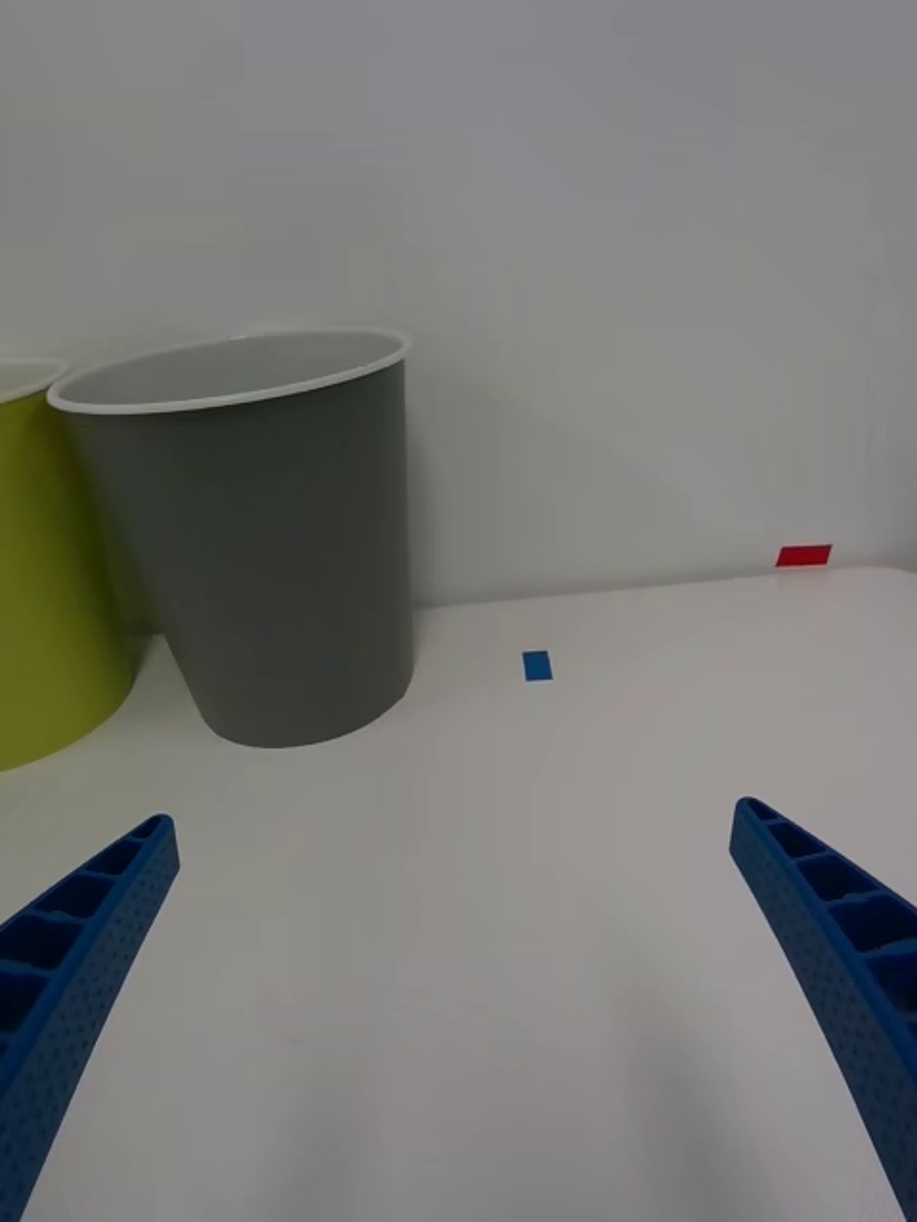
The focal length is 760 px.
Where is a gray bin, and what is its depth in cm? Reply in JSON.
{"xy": [268, 547], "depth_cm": 40.7}
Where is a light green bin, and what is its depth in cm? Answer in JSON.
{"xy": [50, 573], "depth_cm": 46.7}
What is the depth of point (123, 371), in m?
0.49
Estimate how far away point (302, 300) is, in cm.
52.0
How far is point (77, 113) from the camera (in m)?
0.46
